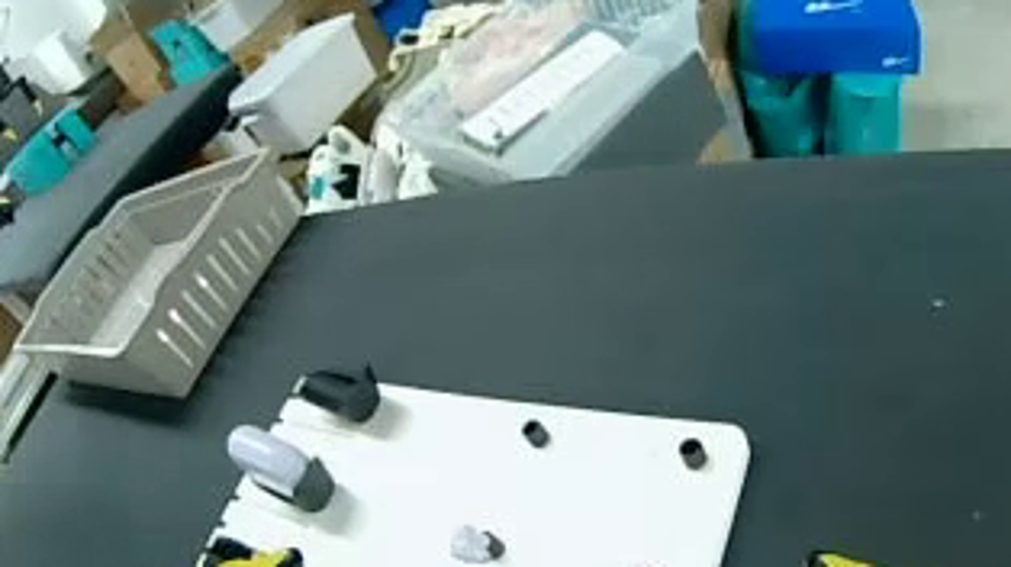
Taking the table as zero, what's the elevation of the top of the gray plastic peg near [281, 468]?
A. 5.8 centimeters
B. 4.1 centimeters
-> A
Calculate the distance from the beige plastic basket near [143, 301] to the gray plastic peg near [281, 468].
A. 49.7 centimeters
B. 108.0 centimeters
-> A
